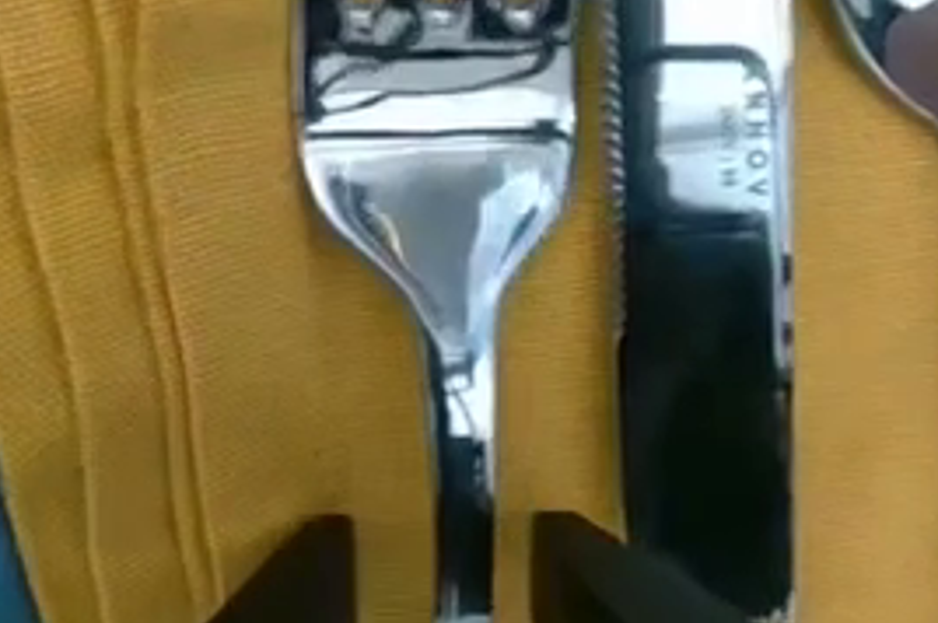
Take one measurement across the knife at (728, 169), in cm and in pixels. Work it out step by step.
Physical span ≈ 1.5 cm
Endpoints: (622, 170), (790, 169)
Apparent span = √((790 − 622)² + (170 − 169)²) = 168 px
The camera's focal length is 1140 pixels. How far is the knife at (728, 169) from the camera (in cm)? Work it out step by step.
Depth = focal length × physical span / apparent span = 1140 × 1.5 / 168 = 10.2 cm
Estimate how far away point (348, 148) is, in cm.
9.7
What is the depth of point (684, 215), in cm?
10.2
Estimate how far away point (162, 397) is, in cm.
10.3
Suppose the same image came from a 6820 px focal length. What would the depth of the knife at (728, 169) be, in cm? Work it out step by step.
Depth = focal length × physical span / apparent span = 6820 × 1.5 / 168 = 60.9 cm
